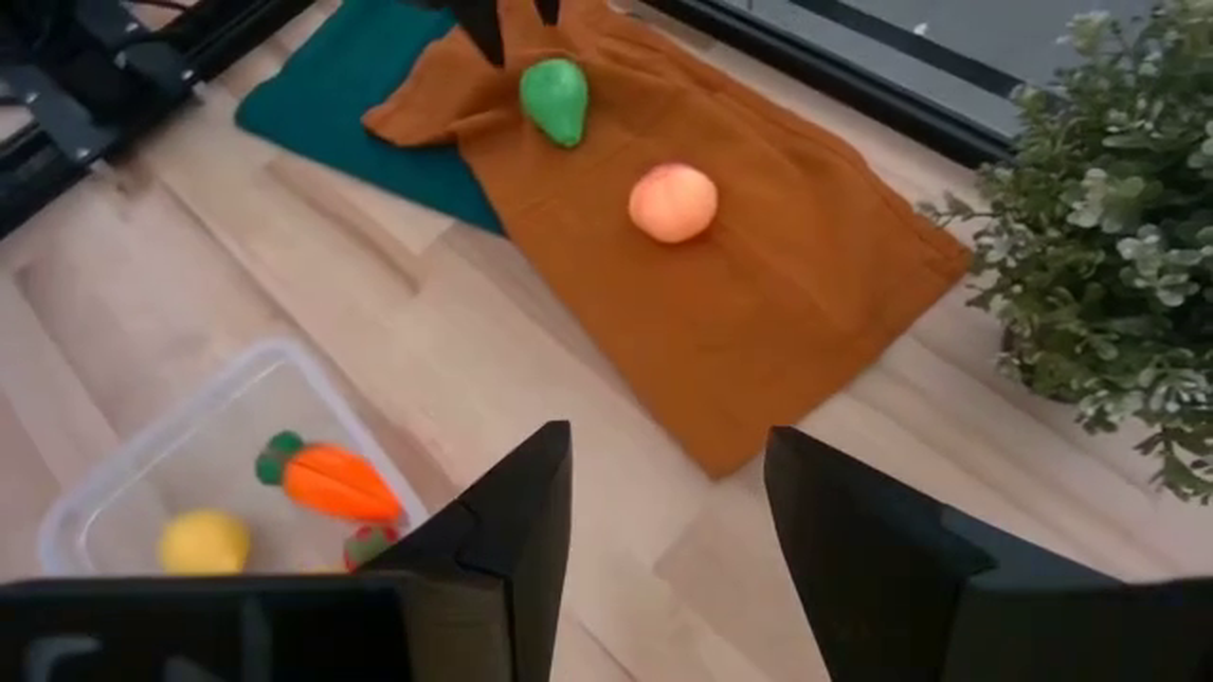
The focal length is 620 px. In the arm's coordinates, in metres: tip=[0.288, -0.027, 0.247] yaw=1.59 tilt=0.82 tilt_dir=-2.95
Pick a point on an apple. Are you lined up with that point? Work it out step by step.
Apple: at (675, 201)
Going straight down, the gripper lands at: (707, 576)
Error right in the image ≈ -0.003 m
Error up in the image ≈ 0.218 m
Image right, in the arm's axes = (cos(yaw), sin(yaw)) = (cos(1.59), sin(1.59)) = (-0.019, 1.000)
Image up, in the arm's axes = (-sin(yaw), cos(yaw)) = (-1.000, -0.019)
Move = error right * image right + error up * image up = -0.003 * (-0.019, 1.000) + 0.218 * (-1.000, -0.019) = (-0.218, -0.007) m
Goal = tip + move = (0.288, -0.027) + (-0.218, -0.007) = (0.070, -0.034) m
Length of the move = sqrt((-0.218)^2 + (-0.007)^2) = 0.218 m
Lined up (within 0.02 m)? 0.218 >= 0.02, so no
